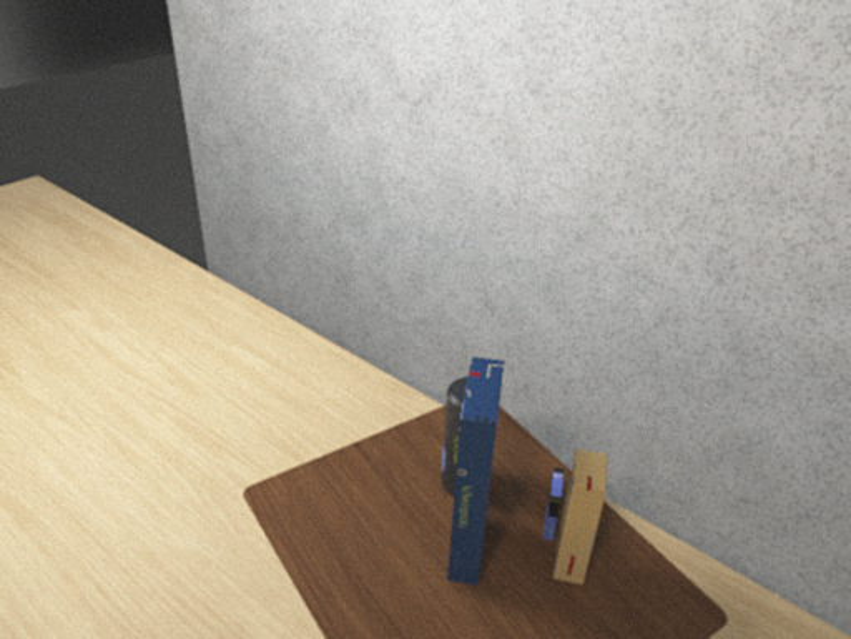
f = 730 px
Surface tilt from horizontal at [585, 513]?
90°
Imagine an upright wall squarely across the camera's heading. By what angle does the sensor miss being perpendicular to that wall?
56°
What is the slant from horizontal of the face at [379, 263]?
90°
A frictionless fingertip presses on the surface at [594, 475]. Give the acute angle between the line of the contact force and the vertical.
0°
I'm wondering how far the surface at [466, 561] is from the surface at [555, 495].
0.11 m
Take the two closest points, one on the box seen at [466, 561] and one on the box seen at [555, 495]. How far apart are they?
0.06 m
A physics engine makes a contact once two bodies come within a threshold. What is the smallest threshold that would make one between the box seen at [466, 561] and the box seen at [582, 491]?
0.07 m
